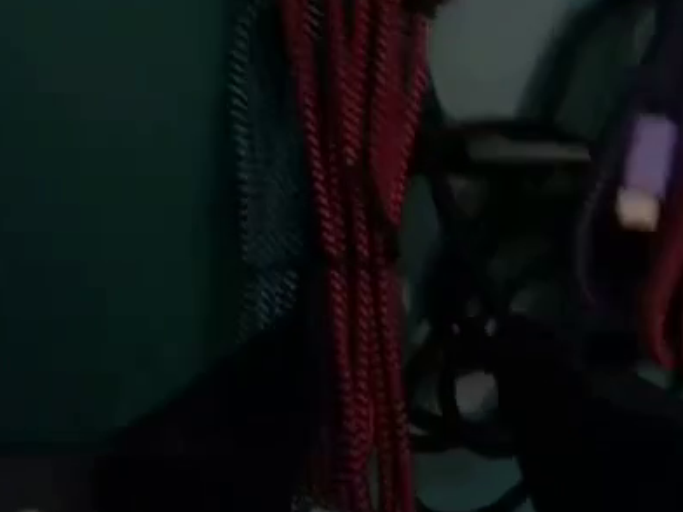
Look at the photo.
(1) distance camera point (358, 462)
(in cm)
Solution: Approx. 10.2 centimetres.
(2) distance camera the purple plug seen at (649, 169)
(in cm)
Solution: Approx. 11.1 centimetres.
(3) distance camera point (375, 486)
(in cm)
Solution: Approx. 10.6 centimetres.
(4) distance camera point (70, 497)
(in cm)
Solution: Approx. 3.5 centimetres.
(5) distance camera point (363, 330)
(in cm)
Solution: Approx. 10.0 centimetres.
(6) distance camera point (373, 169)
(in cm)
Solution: Approx. 10.1 centimetres.
